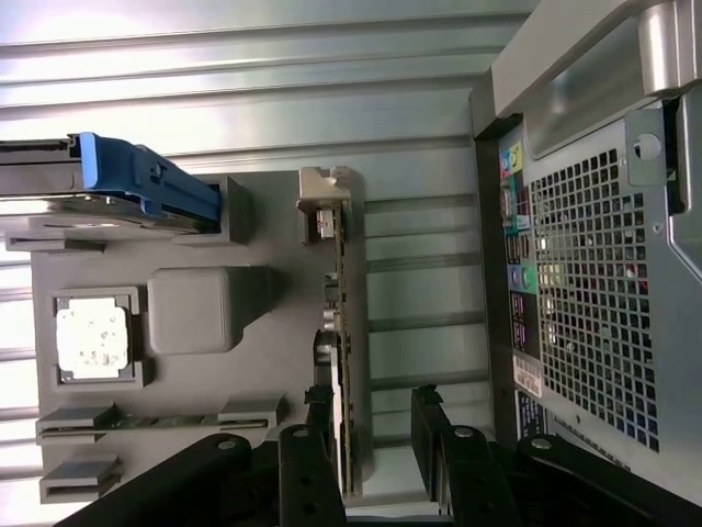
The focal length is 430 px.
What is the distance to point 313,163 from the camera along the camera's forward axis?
288 mm

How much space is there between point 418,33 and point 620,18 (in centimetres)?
17.3

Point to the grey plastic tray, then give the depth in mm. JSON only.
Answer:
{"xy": [275, 247], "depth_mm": 284}

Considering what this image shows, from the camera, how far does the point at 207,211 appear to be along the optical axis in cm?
22.6

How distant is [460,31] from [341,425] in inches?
10.19

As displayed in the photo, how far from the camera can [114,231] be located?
0.232m

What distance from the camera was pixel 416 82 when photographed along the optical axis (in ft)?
0.941

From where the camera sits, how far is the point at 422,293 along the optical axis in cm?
29.1

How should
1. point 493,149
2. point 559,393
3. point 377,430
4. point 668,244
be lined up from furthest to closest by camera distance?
point 377,430 > point 493,149 > point 559,393 > point 668,244

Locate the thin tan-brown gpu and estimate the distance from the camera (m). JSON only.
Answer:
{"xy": [340, 314], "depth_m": 0.206}

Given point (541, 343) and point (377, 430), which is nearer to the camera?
point (541, 343)

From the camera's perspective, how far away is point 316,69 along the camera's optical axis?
286mm

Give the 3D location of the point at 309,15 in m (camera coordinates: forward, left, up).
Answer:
(0.285, 0.027, 0.168)

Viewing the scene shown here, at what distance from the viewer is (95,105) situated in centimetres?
28.7

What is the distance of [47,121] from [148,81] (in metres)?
0.073

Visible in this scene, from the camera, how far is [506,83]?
21.8cm

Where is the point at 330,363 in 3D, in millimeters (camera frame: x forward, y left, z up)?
(209, 9, -46)

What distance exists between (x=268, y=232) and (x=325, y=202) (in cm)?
11.6

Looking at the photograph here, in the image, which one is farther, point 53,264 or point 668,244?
point 53,264
